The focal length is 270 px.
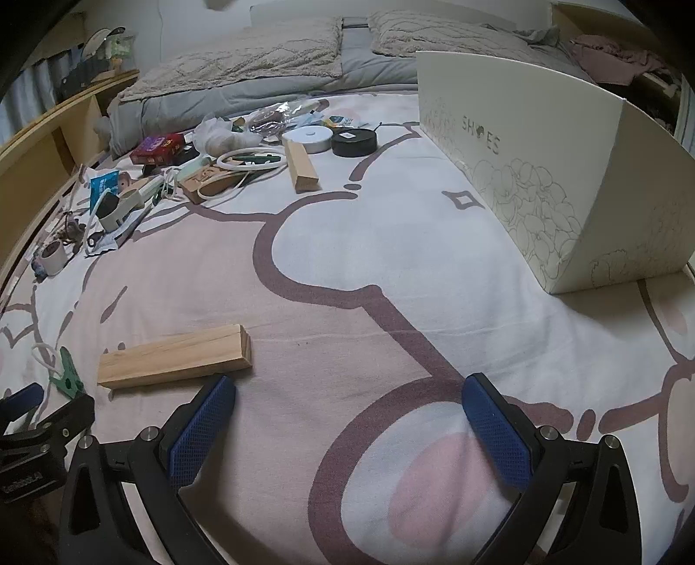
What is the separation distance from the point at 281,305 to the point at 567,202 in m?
0.153

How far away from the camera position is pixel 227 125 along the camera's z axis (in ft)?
0.833

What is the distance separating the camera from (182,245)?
175 mm

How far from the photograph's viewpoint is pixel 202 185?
21.2 cm

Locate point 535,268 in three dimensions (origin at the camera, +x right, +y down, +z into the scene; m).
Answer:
(0.113, -0.010, 0.133)

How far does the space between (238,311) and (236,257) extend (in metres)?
0.044

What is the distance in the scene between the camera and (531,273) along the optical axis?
0.131 metres

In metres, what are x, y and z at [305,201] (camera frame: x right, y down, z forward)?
(-0.031, -0.061, 0.192)

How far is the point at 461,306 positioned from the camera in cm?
12.0

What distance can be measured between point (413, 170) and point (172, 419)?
0.239 meters

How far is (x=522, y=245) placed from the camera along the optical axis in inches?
5.71

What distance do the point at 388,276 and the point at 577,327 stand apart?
4.37 inches

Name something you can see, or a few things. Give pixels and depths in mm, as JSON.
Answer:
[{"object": "grey quilt", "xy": [245, 86], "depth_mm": 543}, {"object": "large cream shoe box", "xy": [561, 182], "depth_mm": 95}]

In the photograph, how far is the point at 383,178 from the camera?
0.688 feet

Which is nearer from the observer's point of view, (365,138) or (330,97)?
(365,138)

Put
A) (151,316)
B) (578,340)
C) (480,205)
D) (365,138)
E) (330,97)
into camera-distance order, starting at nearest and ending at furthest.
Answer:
(578,340) < (151,316) < (480,205) < (365,138) < (330,97)

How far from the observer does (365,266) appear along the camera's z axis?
0.466 feet

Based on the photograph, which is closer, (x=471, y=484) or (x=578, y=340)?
(x=471, y=484)
